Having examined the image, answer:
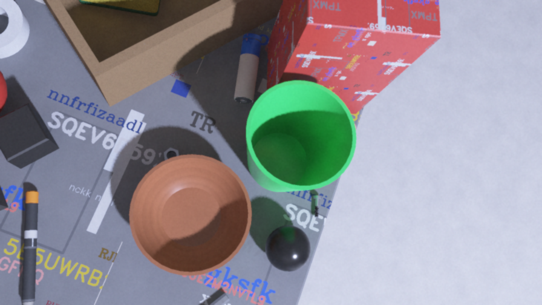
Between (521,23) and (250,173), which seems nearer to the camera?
(250,173)

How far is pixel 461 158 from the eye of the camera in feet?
4.78

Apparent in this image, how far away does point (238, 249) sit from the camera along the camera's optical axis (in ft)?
1.36

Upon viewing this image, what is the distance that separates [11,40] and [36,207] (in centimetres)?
14.8

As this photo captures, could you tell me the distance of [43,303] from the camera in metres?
0.41

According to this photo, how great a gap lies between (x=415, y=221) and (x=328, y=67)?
1109mm

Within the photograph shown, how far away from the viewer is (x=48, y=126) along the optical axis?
0.44 meters

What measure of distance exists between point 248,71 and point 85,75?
0.15 m

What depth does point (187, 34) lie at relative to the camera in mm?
412

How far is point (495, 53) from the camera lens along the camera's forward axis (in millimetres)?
1553

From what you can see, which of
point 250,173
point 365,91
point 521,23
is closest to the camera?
point 365,91

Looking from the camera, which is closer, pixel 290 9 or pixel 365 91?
pixel 290 9

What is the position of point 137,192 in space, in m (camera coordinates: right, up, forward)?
(-0.110, -0.033, 0.410)

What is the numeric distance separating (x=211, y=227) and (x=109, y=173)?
0.338 feet

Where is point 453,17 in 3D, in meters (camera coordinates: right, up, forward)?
(0.573, 0.425, 1.557)

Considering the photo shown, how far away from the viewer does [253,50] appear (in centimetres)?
46.9

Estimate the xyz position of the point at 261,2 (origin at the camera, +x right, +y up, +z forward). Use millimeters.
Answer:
(-8, 134, 444)

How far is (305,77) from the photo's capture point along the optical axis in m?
0.40

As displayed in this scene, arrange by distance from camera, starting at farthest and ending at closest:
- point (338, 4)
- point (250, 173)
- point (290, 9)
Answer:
point (250, 173)
point (290, 9)
point (338, 4)

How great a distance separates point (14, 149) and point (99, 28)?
0.457 ft

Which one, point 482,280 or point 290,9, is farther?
point 482,280

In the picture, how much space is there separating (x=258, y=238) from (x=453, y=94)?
3.992 feet

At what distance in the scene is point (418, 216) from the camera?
4.586 feet
